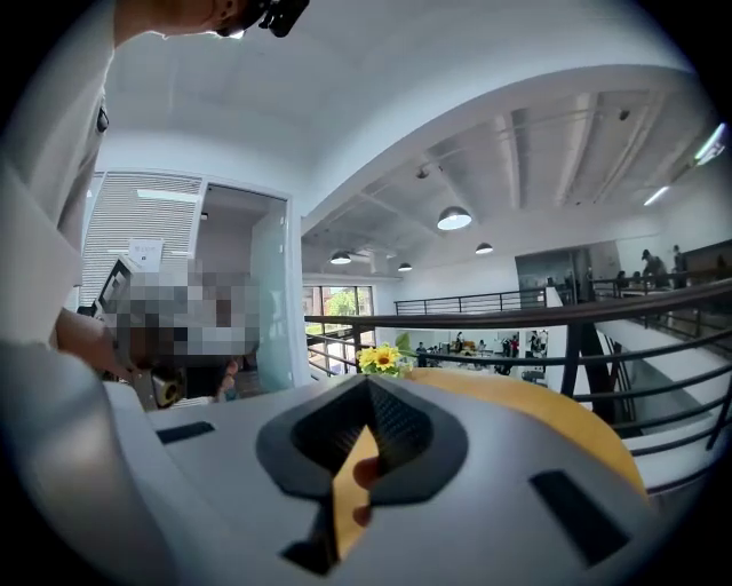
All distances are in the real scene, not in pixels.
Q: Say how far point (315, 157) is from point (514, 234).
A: about 549.9 cm
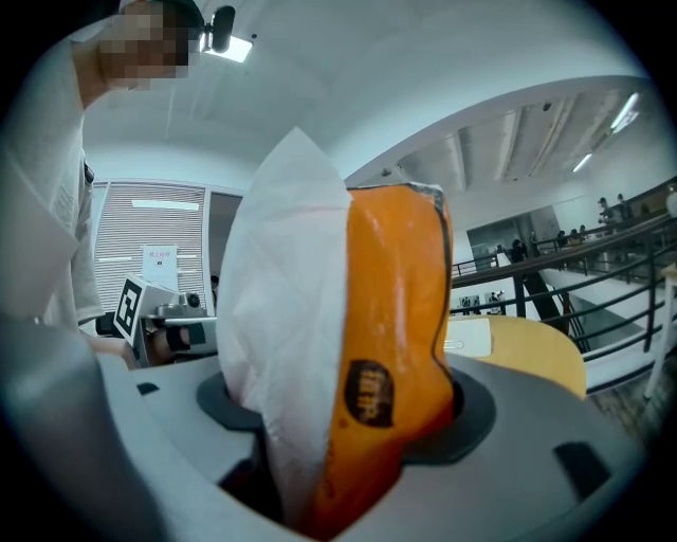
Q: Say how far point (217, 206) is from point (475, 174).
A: about 610.8 cm
